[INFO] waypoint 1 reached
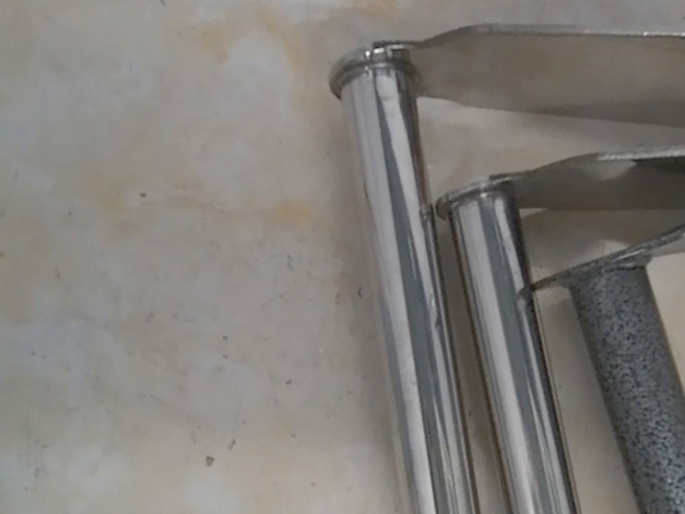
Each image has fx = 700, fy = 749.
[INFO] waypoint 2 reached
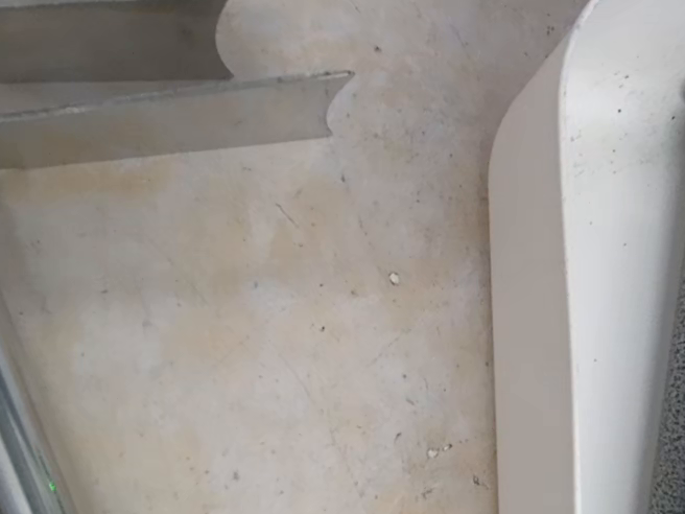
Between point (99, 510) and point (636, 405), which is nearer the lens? point (99, 510)
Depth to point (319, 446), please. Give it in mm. 250 mm
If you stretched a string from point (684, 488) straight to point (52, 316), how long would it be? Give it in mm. 231 mm
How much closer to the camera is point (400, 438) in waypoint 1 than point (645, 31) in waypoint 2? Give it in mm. 71 mm
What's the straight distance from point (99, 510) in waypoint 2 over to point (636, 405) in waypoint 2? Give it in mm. 206 mm
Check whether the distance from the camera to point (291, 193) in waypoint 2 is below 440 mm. yes
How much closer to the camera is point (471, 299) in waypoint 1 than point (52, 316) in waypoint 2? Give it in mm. 45 mm
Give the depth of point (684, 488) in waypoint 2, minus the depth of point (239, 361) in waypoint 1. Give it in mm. 32 mm
